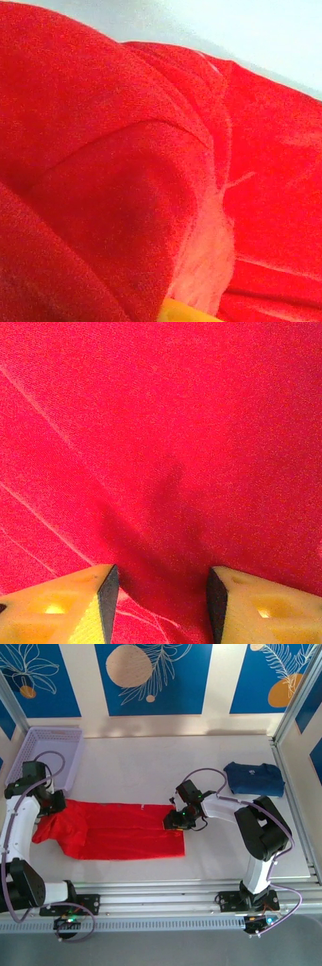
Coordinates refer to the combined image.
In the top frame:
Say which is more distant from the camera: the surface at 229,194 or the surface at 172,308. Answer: The surface at 229,194, it's more distant.
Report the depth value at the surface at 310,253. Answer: Somewhere near 25.2 cm.
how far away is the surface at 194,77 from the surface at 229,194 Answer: About 7.8 cm.
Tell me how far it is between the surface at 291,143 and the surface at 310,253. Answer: Around 7.5 cm, point to point.
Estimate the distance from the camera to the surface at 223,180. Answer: That's 24.2 cm.
